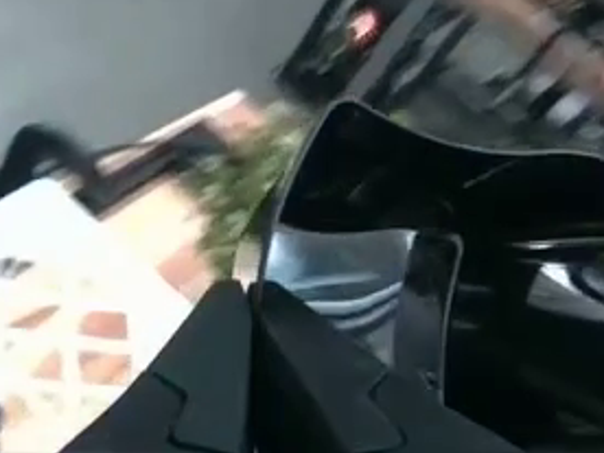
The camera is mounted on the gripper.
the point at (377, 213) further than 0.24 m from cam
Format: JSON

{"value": false}

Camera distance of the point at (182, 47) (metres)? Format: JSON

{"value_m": 2.527}

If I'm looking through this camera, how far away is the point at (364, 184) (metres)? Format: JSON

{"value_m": 0.129}

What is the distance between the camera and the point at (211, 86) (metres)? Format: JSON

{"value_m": 2.432}

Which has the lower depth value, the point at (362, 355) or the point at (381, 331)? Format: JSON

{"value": "point at (362, 355)"}

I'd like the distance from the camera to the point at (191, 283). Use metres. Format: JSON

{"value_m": 0.599}

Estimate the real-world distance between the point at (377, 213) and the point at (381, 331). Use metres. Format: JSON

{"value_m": 0.022}

